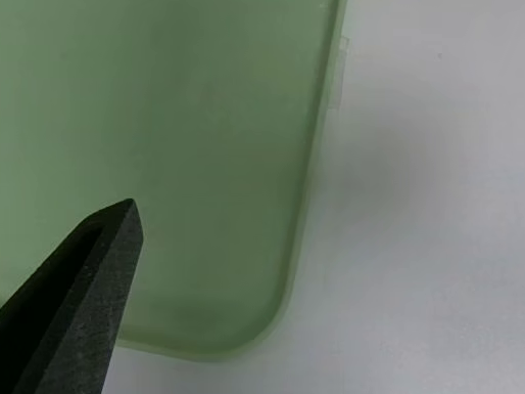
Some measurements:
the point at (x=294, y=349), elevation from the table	0.000 metres
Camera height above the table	0.273 metres
